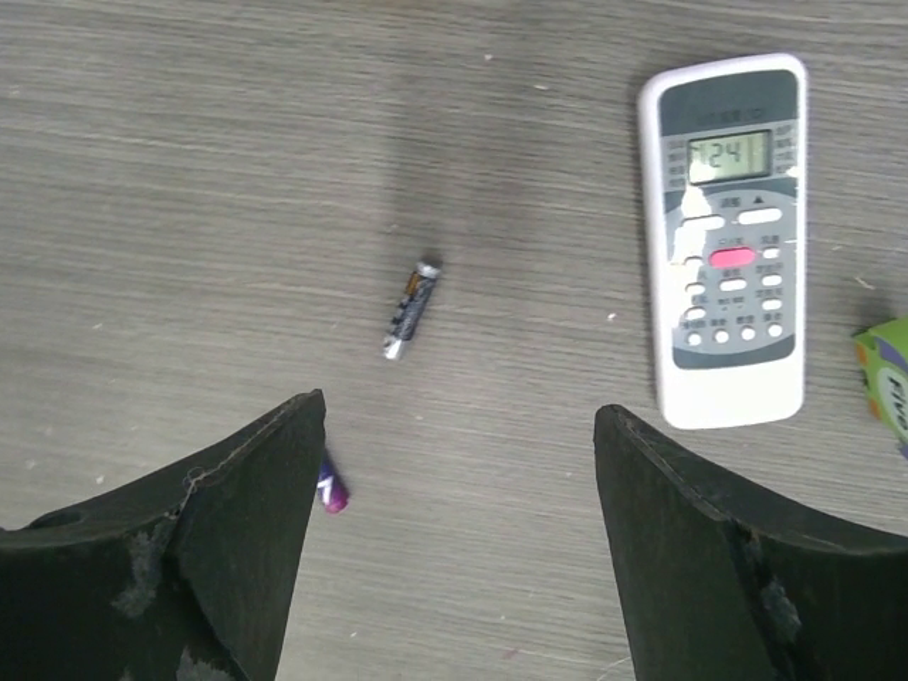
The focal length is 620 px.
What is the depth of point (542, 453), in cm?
26.8
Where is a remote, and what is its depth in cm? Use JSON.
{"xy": [722, 107], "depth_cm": 20.5}
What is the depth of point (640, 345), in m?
0.250
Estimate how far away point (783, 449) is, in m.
0.259
